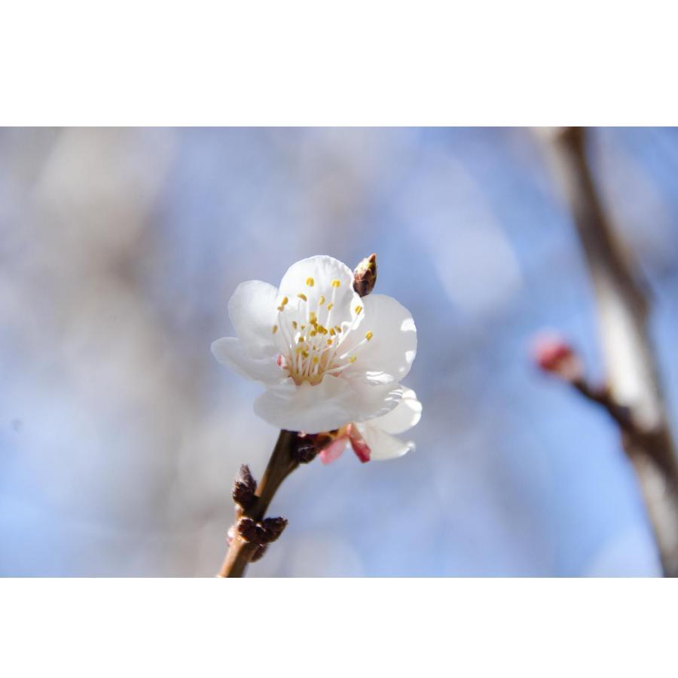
camera depth of the twig near (276, 473) ... 0.12 meters
camera depth of the white blossom near (319, 348) ... 0.14 meters
the white petal near (324, 403) distance from viewpoint ... 0.13 meters
the flower center near (314, 336) distance to camera ... 0.14 meters
greater camera distance (the point at (627, 427), the point at (258, 537)) ... The point at (627, 427)
camera depth of the point at (377, 441) ... 0.14 meters
